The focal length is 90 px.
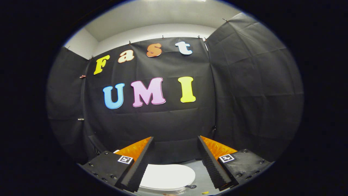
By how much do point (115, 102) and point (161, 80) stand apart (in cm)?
60.9

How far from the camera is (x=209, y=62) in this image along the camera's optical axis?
3.030ft

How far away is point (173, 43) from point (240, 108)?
46.35 inches

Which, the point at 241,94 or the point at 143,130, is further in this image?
the point at 143,130

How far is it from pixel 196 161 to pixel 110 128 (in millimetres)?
1272

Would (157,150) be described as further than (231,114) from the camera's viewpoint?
Yes

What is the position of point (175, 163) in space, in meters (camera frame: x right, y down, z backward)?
(-0.010, 0.973, -0.861)

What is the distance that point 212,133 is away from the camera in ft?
2.905

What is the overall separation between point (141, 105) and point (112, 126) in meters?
0.536

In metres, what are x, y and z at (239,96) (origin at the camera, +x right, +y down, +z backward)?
(0.540, -0.034, -0.613)

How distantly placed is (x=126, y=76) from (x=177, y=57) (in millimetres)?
659

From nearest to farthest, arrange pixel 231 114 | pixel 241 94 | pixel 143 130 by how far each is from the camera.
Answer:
pixel 241 94, pixel 231 114, pixel 143 130

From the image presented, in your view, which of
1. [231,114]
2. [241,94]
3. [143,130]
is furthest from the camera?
[143,130]

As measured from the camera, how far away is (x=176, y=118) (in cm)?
86.6

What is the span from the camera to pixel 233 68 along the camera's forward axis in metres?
0.634

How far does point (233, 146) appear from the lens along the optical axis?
0.639 meters

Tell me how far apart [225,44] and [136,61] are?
104.6 centimetres

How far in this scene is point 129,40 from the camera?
36.49 inches

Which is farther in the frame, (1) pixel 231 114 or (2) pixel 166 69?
(2) pixel 166 69

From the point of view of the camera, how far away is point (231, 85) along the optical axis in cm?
69.2

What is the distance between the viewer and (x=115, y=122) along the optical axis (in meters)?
0.815

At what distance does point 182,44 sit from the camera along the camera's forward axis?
0.941 metres

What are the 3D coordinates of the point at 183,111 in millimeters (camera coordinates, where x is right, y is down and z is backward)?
(69, 139, -872)
